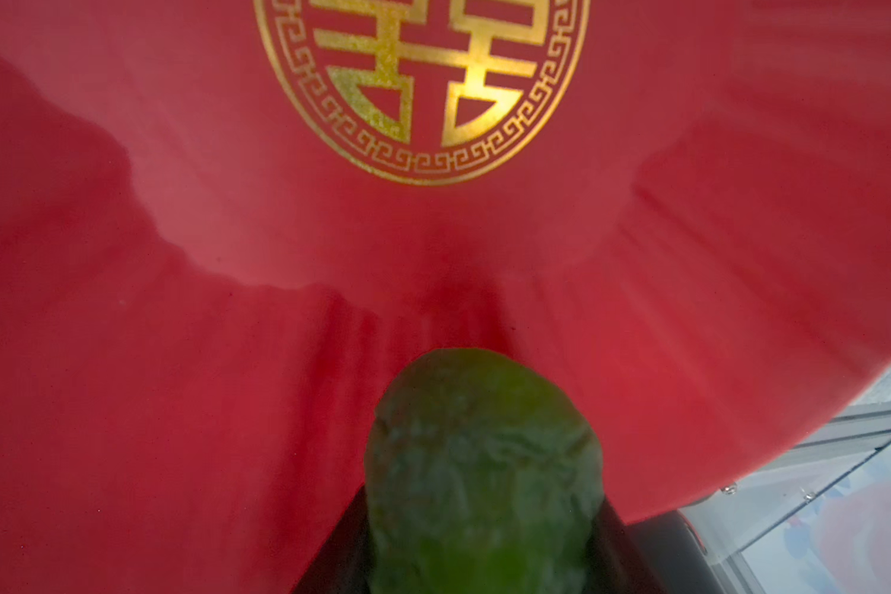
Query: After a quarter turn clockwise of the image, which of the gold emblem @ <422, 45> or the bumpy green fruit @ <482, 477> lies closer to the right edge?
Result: The gold emblem.
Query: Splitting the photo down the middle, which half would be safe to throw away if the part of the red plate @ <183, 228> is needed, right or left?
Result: Right.
